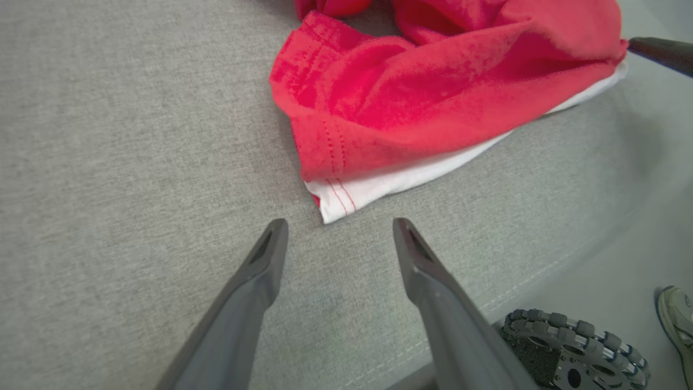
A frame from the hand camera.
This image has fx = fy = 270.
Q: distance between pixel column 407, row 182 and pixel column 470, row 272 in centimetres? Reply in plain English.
Straight-line distance, pixel column 407, row 182 to pixel column 470, row 272: 6.2 cm.
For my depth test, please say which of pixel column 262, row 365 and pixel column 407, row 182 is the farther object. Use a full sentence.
Between pixel column 262, row 365 and pixel column 407, row 182, the greater distance from the camera belongs to pixel column 407, row 182.
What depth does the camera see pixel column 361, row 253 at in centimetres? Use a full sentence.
The depth of pixel column 361, row 253 is 13.0 cm.
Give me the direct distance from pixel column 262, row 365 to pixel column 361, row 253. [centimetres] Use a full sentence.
distance from pixel column 262, row 365 to pixel column 361, row 253 is roughly 6.3 cm
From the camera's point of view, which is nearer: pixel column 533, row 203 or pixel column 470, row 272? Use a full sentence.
Depth-wise, of pixel column 533, row 203 and pixel column 470, row 272, the nearer is pixel column 470, row 272.
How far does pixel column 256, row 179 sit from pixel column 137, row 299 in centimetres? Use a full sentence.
Pixel column 256, row 179 lies at a distance from pixel column 137, row 299 of about 6.6 cm.
